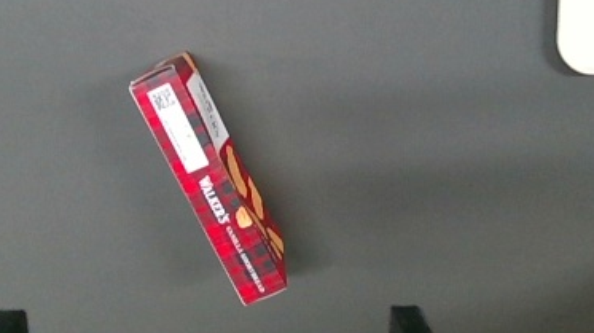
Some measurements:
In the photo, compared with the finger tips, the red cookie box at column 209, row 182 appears higher.
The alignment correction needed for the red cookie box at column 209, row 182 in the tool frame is 0.019 m to the left and 0.063 m down.
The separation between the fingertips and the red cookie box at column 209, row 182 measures 0.352 m.
